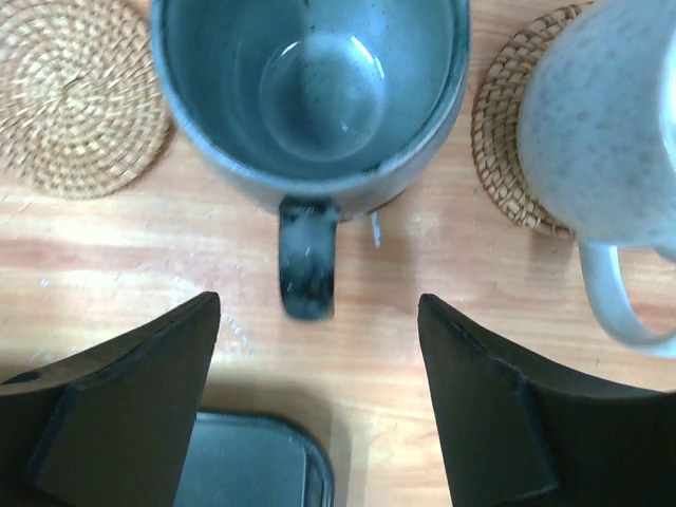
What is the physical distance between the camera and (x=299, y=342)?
0.212 m

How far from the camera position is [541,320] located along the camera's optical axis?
0.684 ft

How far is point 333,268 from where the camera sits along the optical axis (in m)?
0.120

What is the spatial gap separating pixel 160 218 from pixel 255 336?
76mm

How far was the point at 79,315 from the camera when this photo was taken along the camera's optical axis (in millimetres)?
211

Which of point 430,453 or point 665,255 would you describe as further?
point 430,453

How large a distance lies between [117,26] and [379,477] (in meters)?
0.259

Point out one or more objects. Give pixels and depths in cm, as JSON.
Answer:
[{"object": "tan coaster", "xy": [507, 158], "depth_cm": 19.2}, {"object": "white cup", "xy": [602, 137], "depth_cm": 11.9}, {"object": "grey cup", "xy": [306, 85], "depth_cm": 18.6}]

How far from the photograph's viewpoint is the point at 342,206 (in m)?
0.120

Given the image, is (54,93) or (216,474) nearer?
(54,93)

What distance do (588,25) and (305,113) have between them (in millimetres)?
111

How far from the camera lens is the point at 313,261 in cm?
11.7

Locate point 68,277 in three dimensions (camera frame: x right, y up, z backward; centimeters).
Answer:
(-13.7, -1.4, -20.8)

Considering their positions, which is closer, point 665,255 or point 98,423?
point 98,423

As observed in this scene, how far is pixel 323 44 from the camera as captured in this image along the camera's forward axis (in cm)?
18.3

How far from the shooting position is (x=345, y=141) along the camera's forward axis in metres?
0.189

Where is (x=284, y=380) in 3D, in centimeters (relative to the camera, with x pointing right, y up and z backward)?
(-2.6, -6.8, -21.5)

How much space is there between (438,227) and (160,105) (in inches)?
5.65
